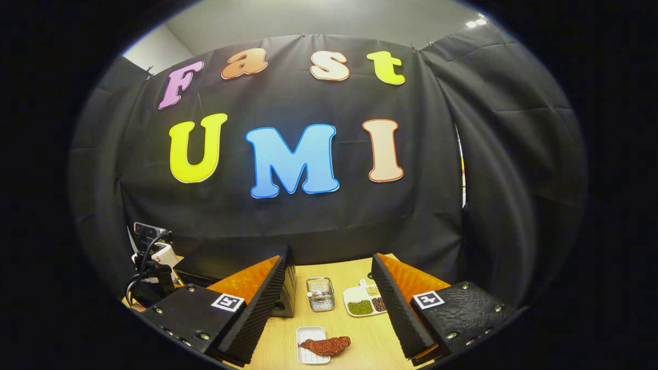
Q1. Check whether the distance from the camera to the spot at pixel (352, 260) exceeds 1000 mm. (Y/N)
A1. N.

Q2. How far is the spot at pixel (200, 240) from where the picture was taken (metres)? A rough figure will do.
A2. It's 0.59 m away.

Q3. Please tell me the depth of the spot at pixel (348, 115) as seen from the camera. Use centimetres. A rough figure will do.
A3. It's 67 cm away.

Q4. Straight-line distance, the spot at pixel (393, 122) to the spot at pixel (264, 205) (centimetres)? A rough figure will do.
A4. Approximately 67 cm.

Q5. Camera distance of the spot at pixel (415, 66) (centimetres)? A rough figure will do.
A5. Its depth is about 69 cm.

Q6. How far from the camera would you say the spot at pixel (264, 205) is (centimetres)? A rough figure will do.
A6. 63 cm, roughly.

